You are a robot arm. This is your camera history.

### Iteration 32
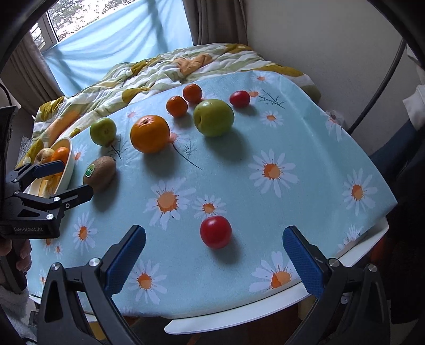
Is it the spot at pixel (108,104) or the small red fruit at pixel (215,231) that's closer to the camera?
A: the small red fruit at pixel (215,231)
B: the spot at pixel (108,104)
A

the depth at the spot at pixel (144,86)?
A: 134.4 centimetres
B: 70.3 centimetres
B

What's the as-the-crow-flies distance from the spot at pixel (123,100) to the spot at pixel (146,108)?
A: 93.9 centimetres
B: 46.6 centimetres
B


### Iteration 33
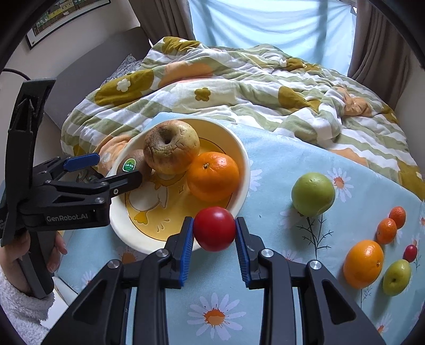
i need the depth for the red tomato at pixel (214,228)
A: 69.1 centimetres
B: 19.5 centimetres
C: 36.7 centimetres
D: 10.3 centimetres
D

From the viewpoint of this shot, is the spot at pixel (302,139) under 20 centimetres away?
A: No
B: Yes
A

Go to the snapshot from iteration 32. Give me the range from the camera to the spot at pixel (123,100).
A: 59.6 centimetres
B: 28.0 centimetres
A


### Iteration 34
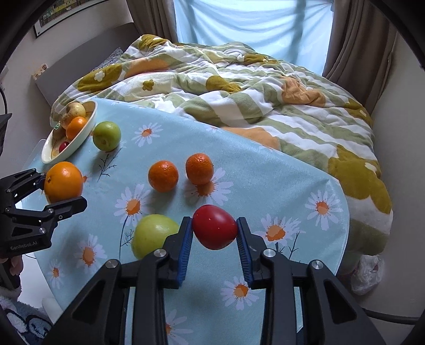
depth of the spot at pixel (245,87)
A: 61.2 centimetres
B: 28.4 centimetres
A


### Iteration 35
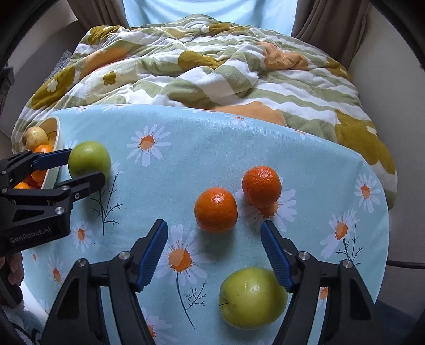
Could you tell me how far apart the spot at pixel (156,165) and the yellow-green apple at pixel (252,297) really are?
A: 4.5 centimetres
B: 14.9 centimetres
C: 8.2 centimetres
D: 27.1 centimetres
B

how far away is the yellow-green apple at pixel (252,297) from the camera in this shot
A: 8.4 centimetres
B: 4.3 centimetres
A

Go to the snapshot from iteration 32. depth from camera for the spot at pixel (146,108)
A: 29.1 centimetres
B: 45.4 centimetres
A

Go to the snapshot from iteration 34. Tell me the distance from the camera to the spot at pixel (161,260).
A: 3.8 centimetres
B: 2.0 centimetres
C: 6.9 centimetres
C

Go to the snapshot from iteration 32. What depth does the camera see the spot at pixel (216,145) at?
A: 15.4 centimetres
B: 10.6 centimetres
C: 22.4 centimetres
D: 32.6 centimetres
C

